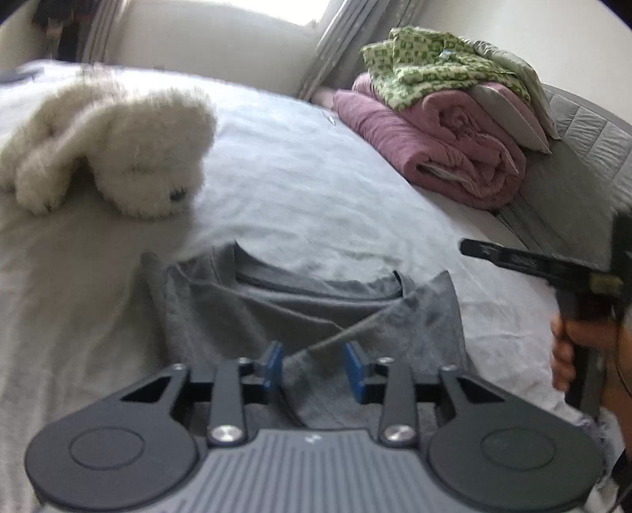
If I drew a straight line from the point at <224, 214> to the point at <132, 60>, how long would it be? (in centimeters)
214.8 centimetres
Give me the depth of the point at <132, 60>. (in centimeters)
134.1 centimetres
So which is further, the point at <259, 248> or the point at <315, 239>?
the point at <315, 239>
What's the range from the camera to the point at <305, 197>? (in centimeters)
38.8 centimetres
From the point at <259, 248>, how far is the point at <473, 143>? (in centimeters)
74.5 centimetres
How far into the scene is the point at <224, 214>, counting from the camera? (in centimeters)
28.7 centimetres
